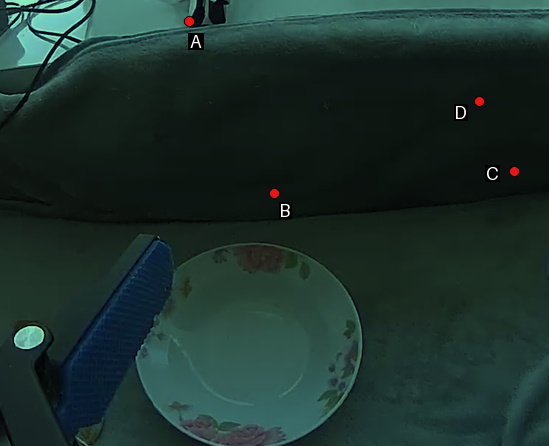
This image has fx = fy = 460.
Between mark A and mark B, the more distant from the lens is mark B.
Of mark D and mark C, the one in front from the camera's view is mark D.
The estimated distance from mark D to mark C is 9.9 centimetres.
